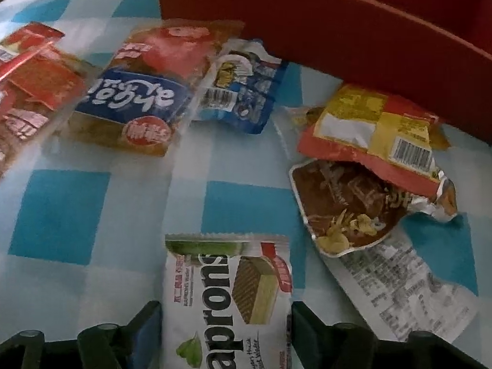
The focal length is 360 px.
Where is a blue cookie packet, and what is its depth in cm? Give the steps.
Position in the image: (243, 87)
Opposite edges: (206, 75), (275, 96)
Size in the image = √((275 − 206)² + (96 − 75)²) = 72 px
Physical size ≈ 4.4 cm
Distance from the camera = focal length × physical size ÷ size in the image = 360 × 4.4 ÷ 72 = 22.0 cm
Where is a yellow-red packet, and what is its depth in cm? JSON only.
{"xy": [372, 129], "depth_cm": 17.4}
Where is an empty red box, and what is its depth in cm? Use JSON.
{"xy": [324, 25], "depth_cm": 20.0}
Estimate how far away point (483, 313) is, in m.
0.16
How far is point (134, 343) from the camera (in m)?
0.10
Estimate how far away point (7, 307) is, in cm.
15.7
